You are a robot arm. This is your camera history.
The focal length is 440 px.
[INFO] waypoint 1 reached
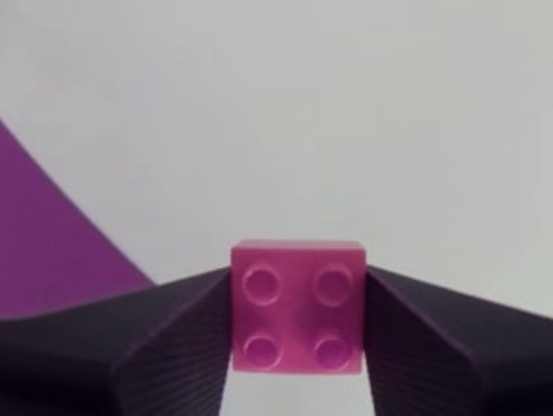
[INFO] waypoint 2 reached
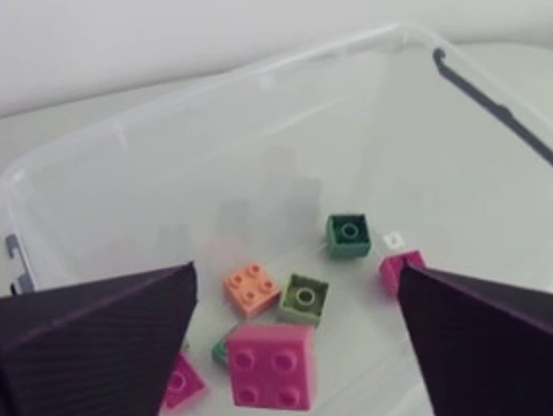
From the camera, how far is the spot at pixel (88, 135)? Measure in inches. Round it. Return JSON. {"value_in": 8}
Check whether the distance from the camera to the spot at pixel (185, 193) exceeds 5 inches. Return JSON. {"value": true}
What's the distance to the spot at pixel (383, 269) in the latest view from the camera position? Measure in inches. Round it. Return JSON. {"value_in": 13}
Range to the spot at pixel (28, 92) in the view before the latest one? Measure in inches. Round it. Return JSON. {"value_in": 10}
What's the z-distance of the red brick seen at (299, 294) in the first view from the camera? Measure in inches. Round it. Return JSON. {"value_in": 4}
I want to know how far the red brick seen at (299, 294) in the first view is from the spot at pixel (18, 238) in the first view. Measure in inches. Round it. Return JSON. {"value_in": 8}
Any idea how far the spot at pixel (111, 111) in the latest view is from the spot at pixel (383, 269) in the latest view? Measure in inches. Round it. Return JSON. {"value_in": 13}
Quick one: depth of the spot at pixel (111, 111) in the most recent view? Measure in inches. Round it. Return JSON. {"value_in": 18}
